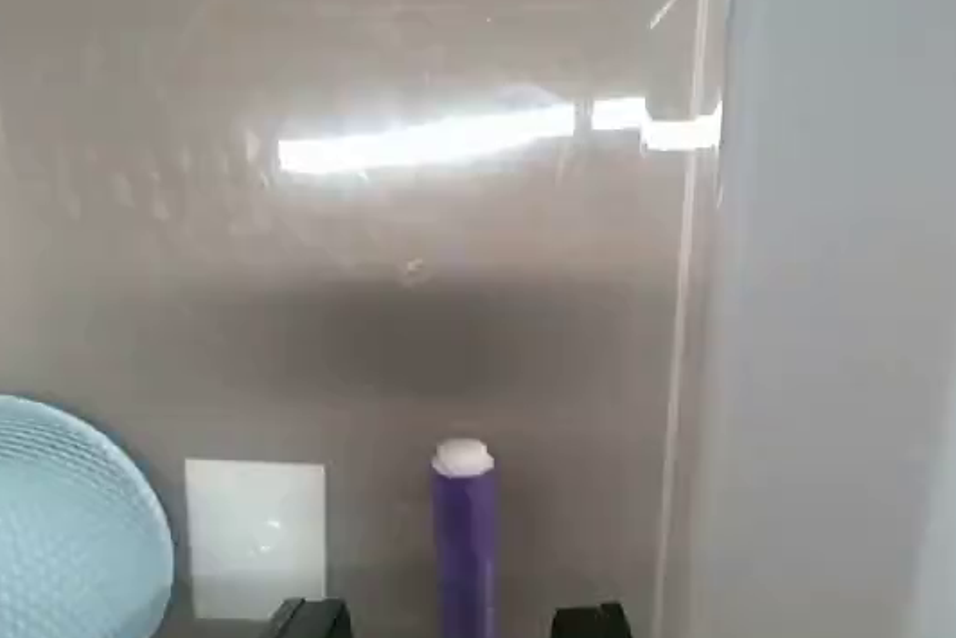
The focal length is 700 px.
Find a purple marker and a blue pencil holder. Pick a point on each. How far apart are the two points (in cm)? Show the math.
Purple marker: at (462, 599), depth ≈ 18.3 cm
Blue pencil holder: at (26, 565), depth ≈ 12.9 cm
Offset across the image ≈ 8.2 cm
Depth offset = 18.3 − 12.9 = 5.4 cm
Distance = √(offset across the image² + depth offset²) = √(8.2² + 5.4²) = 9.8 cm
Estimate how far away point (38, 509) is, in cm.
13.8
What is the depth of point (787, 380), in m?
0.179
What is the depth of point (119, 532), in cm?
15.8
